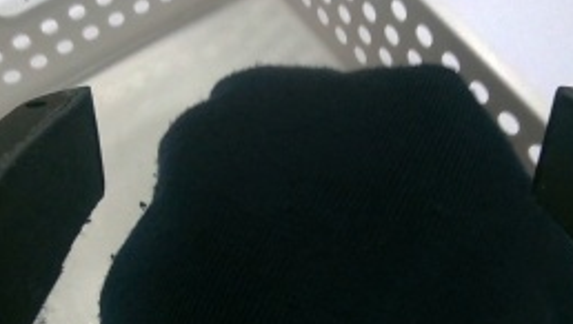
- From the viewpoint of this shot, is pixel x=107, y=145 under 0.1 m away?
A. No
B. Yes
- A.
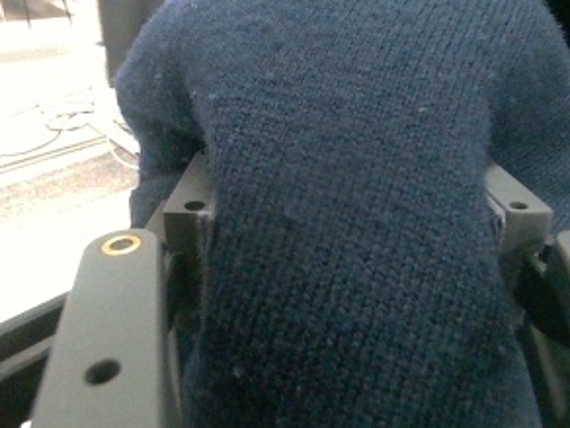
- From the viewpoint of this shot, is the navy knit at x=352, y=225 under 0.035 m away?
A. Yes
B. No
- B.
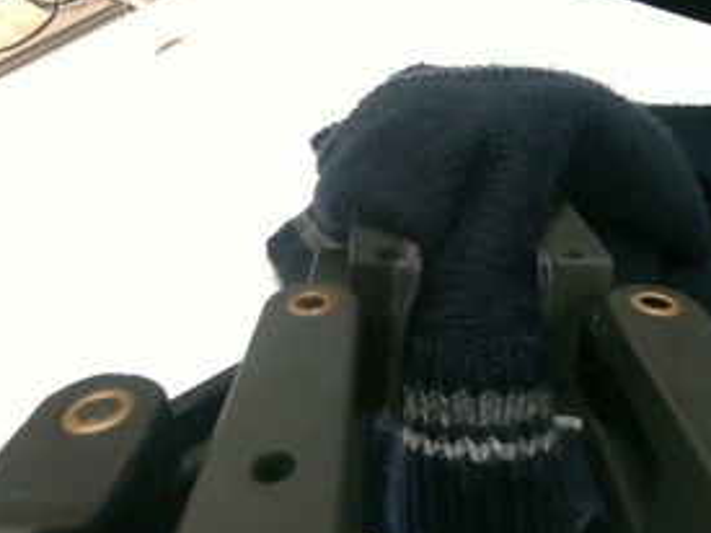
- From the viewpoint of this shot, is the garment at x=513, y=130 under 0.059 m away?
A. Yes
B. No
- B.
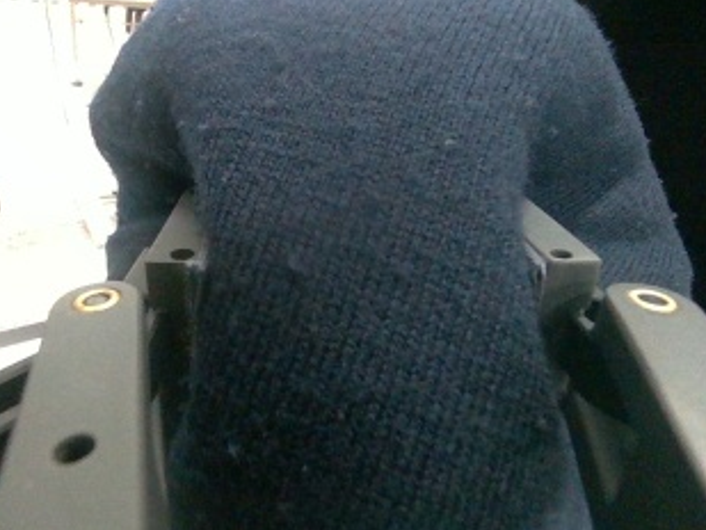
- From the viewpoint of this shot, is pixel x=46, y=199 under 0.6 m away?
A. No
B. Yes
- A.
